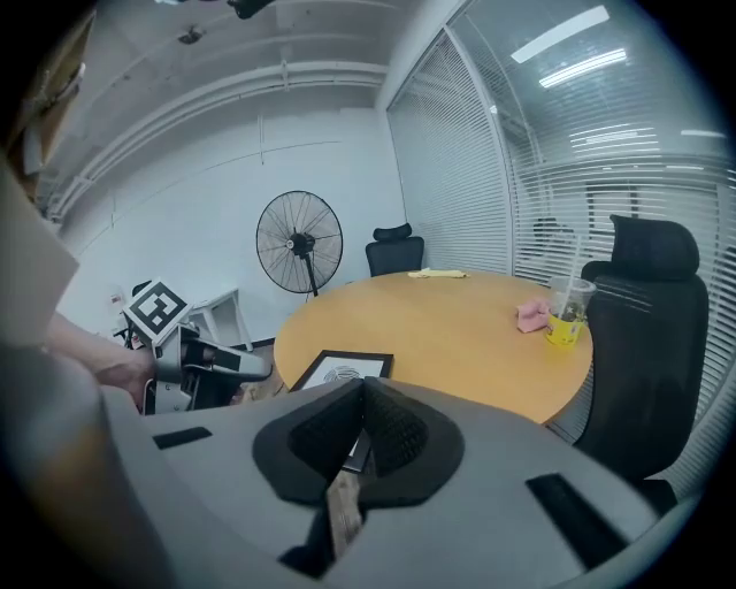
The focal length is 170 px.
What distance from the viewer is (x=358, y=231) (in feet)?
5.89

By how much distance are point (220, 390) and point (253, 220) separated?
1.94m

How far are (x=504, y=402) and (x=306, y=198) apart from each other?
144.2cm

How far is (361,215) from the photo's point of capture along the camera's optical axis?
1765mm

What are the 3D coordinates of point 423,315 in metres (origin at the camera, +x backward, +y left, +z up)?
(-0.475, -0.160, -0.069)

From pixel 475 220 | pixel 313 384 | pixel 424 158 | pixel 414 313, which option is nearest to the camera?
pixel 313 384

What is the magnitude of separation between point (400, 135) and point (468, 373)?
195.1 centimetres

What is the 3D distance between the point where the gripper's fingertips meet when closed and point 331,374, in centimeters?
21.4

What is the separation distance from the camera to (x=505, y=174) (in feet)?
2.02

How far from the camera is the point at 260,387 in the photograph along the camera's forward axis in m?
1.24

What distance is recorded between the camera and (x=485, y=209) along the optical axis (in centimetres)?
80.1

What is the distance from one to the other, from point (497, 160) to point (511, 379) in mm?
992

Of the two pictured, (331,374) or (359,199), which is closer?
(331,374)

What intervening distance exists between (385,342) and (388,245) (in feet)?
4.12

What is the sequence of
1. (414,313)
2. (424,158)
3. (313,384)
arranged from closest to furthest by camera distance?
(313,384) < (414,313) < (424,158)

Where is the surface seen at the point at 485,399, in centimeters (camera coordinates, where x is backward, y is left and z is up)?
(-19.4, -16.8, -15.3)

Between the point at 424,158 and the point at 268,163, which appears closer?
the point at 424,158

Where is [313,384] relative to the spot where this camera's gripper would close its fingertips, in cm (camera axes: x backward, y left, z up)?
(-16.2, 8.4, -10.6)

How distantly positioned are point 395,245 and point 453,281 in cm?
84.0

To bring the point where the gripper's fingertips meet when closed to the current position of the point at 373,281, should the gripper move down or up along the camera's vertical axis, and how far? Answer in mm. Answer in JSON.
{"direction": "up", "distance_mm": 109}

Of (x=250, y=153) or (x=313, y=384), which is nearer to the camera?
(x=313, y=384)

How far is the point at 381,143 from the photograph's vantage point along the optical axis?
64.55 inches

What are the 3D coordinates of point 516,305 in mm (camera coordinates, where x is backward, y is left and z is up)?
(-422, -445, -42)

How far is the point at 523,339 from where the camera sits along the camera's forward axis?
11.09 inches

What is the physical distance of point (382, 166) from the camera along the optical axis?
5.526 feet

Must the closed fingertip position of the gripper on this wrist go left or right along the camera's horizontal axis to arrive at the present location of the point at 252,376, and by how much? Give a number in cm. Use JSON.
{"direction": "left", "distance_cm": 13.3}

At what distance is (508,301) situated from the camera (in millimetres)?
453
